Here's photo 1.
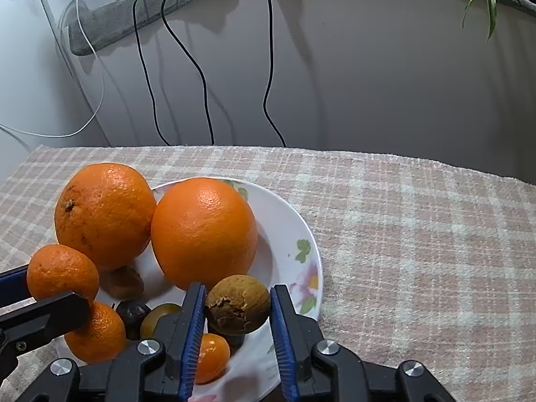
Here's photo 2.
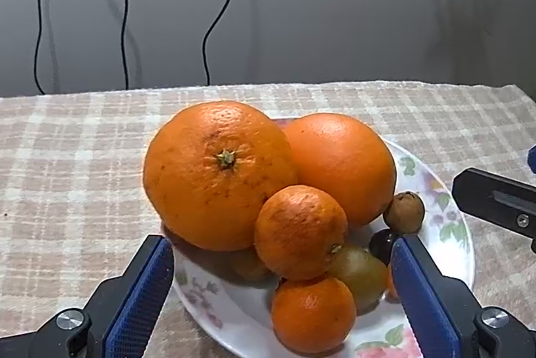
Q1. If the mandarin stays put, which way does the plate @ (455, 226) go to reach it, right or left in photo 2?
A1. left

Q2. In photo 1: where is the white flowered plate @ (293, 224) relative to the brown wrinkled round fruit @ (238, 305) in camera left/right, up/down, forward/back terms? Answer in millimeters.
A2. right by 35; up by 30; forward by 71

